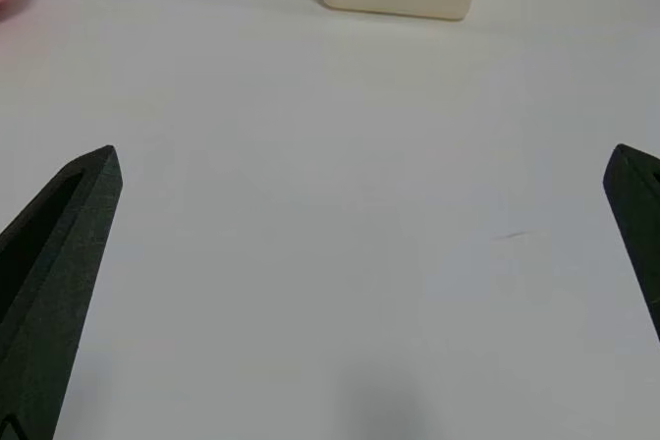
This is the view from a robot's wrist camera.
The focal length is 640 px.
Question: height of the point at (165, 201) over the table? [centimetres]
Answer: Around 0.0 centimeters

